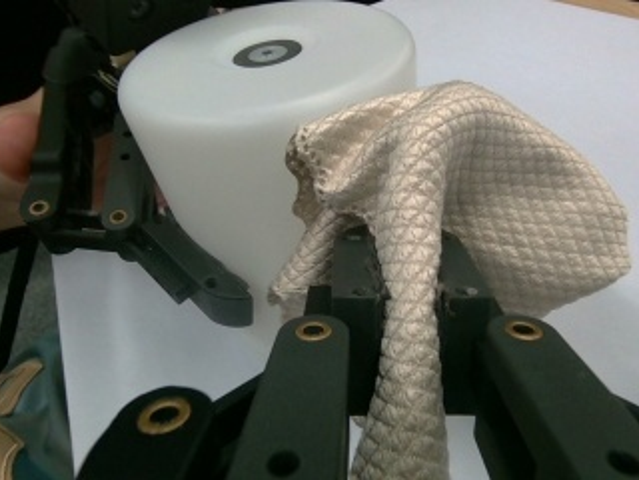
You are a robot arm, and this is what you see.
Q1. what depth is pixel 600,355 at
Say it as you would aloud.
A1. sixteen centimetres

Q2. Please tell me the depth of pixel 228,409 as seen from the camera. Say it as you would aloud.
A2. six centimetres

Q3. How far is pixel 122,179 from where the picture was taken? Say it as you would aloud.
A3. fourteen centimetres

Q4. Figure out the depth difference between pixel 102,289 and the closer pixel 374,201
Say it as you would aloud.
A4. sixteen centimetres

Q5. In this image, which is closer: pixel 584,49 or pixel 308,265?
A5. pixel 308,265

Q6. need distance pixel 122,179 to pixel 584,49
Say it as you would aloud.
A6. thirty-eight centimetres

